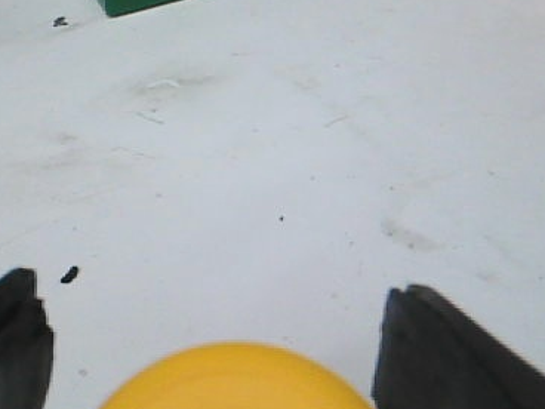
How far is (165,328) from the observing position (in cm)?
18.2

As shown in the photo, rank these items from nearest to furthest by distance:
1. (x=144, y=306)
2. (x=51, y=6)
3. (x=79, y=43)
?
(x=144, y=306)
(x=79, y=43)
(x=51, y=6)

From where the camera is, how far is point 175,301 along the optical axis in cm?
18.8

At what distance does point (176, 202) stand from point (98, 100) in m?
0.062

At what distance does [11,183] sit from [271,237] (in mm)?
85

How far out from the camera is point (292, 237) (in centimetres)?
20.4

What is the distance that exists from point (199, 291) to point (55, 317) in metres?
0.037

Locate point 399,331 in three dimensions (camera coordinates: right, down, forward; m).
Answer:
(0.019, 0.019, 0.111)

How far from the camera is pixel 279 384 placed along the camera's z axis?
3.05 inches

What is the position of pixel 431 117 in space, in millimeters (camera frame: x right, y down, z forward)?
(52, -29, 241)

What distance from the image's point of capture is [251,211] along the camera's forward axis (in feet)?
0.696

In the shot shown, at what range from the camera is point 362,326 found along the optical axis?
182mm

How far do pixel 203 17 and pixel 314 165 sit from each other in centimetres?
10.1

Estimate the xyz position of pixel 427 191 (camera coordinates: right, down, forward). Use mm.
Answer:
(45, -4, 216)

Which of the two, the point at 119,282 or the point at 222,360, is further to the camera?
the point at 119,282

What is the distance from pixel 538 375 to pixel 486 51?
0.201 m

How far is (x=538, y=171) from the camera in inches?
8.73

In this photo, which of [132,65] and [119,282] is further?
[132,65]

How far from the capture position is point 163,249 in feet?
0.662

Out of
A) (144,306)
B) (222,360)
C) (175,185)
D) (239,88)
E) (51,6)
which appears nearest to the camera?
(222,360)

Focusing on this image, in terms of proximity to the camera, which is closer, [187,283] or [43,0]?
[187,283]

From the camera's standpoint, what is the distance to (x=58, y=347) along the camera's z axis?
0.586 ft
